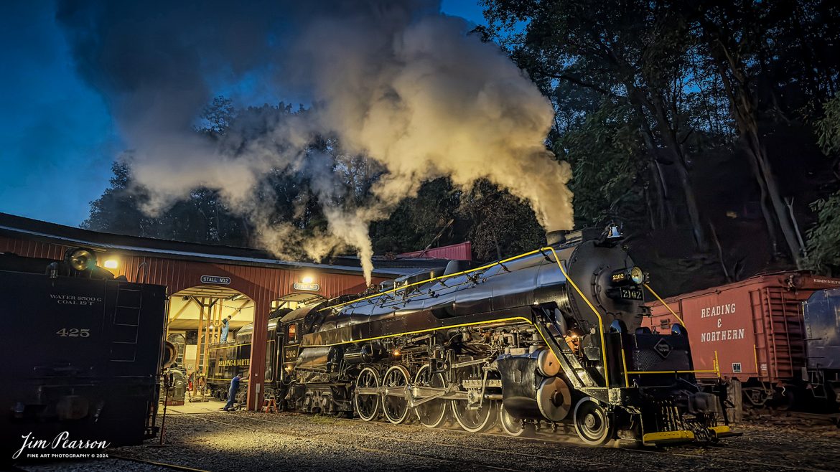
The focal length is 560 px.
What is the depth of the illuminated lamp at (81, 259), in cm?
686.7
